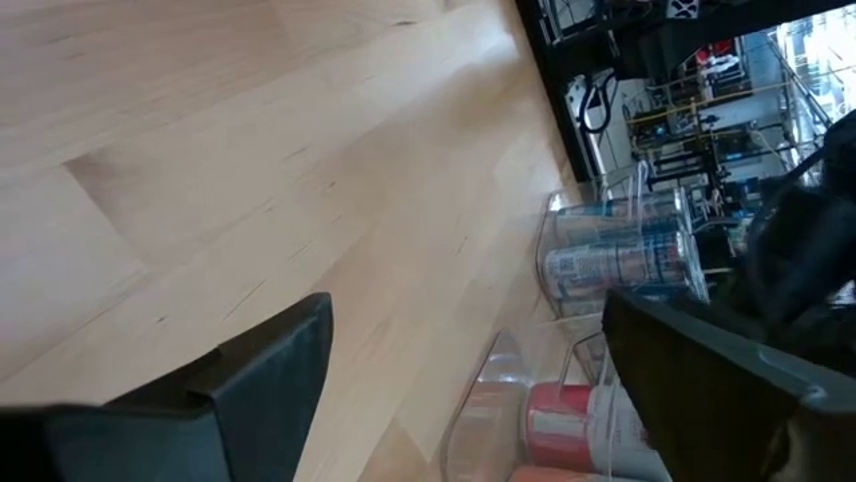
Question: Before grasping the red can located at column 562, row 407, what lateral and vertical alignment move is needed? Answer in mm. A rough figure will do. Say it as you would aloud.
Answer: Ninety-nine millimetres right and one hundred ninety-one millimetres down

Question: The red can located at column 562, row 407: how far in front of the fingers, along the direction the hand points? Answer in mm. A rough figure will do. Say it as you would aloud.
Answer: One hundred eighty-four millimetres

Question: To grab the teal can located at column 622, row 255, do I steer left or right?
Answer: Right

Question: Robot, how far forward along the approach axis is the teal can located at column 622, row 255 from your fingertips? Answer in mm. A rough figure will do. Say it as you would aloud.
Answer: Three hundred millimetres

